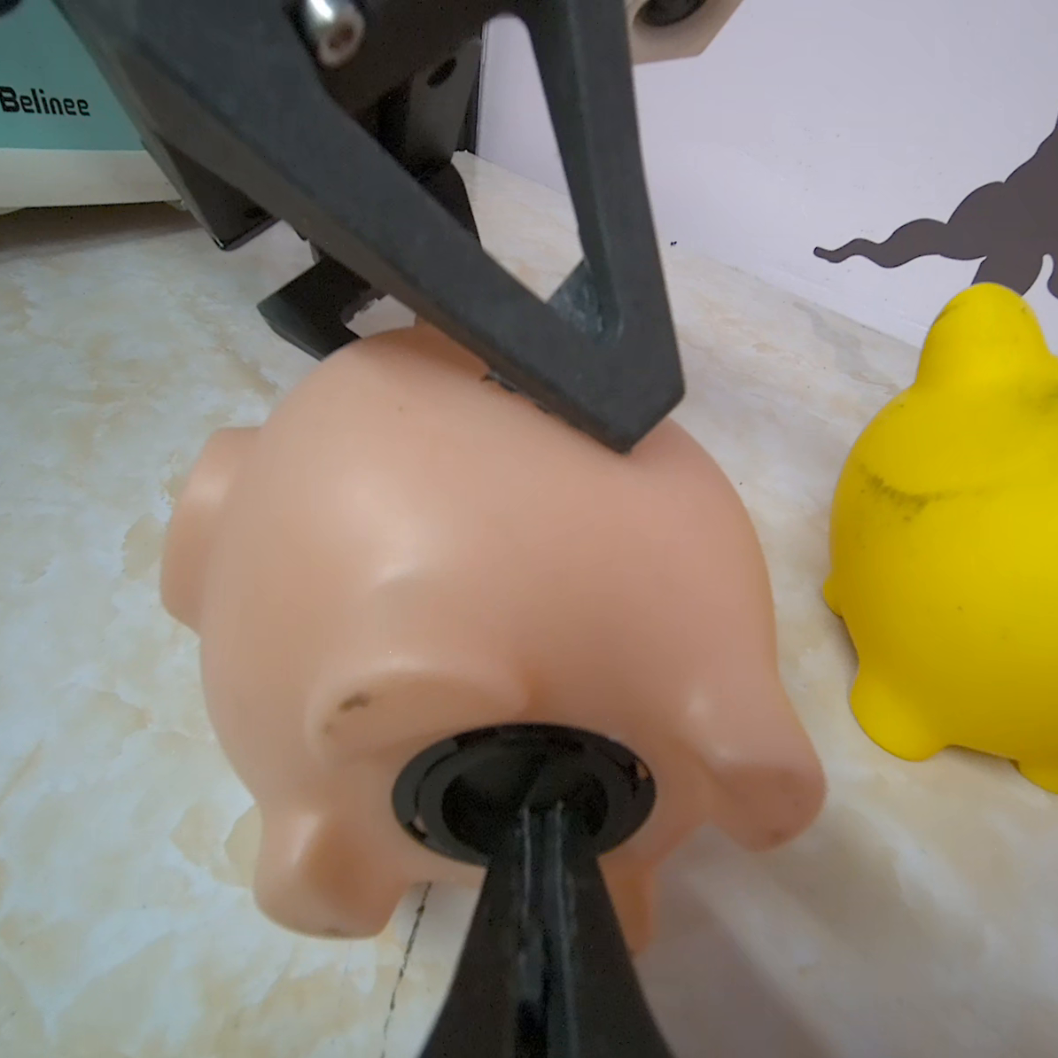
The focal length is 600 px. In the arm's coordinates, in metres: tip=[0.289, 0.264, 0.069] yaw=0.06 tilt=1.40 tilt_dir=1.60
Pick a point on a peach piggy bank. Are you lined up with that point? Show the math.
Peach piggy bank: at (452, 598)
Where the gripper would land if lowered vertically: (548, 852)
Offset right in the picture ≈ -0.019 m
Offset up in the picture ≈ 0.010 m
Picture right, in the arm's axes = (cos(yaw), sin(yaw)) = (cos(0.06), sin(0.06)) = (0.998, 0.060)
Picture up, in the arm's axes = (-sin(yaw), cos(yaw)) = (-0.060, 0.998)
Move = offset right × picture right + offset up × picture up = -0.019 × (0.998, 0.060) + 0.010 × (-0.060, 0.998) = (-0.020, 0.009) m
New position = tip + move = (0.289, 0.264) + (-0.020, 0.009) = (0.269, 0.273) m
Distance to move = √((-0.020)² + 0.009²) = 0.022 m
Lined up (within 0.02 m)? 0.022 ≥ 0.02, so no
